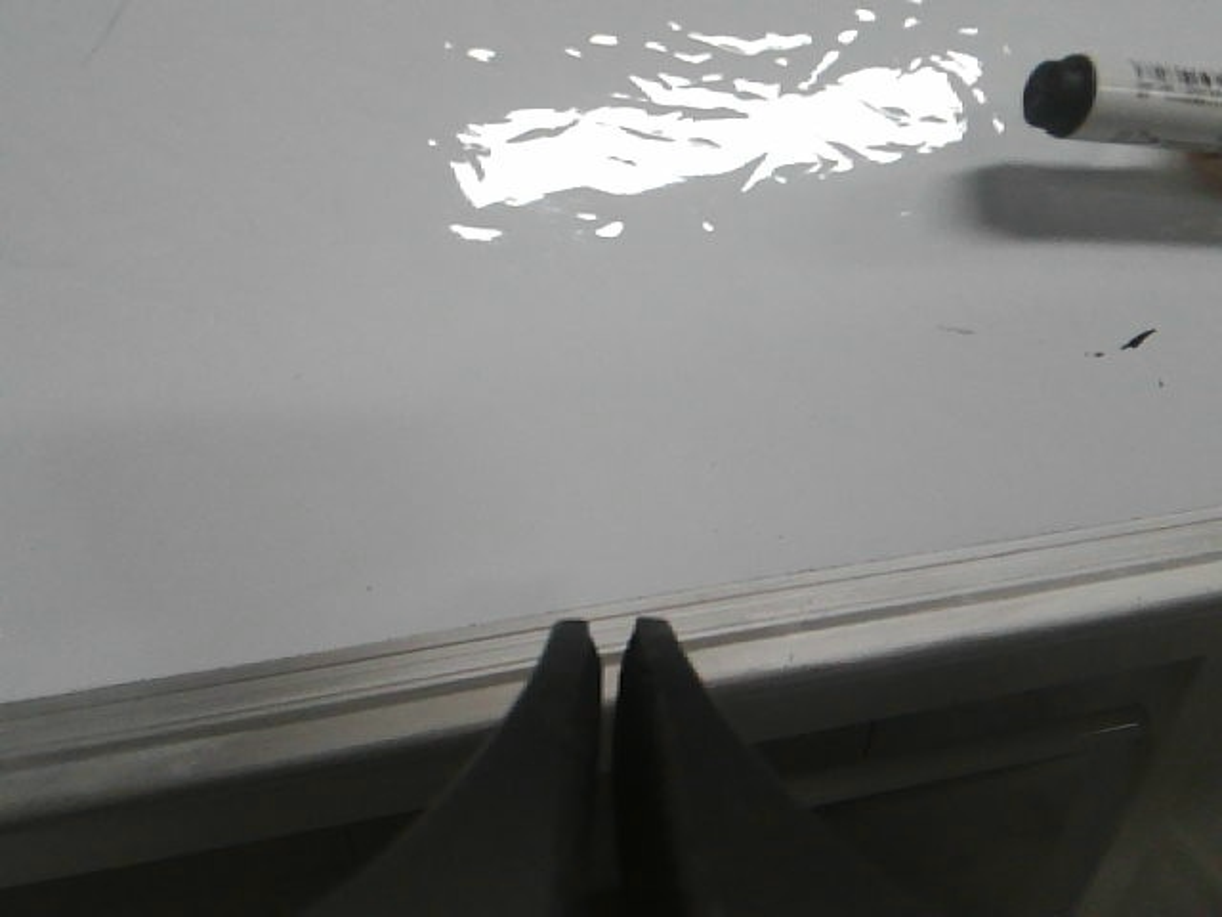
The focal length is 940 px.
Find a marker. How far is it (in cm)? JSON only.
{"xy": [1127, 100], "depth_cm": 19.2}
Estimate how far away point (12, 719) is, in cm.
14.7
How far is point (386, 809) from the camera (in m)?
0.16
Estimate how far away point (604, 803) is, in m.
0.11
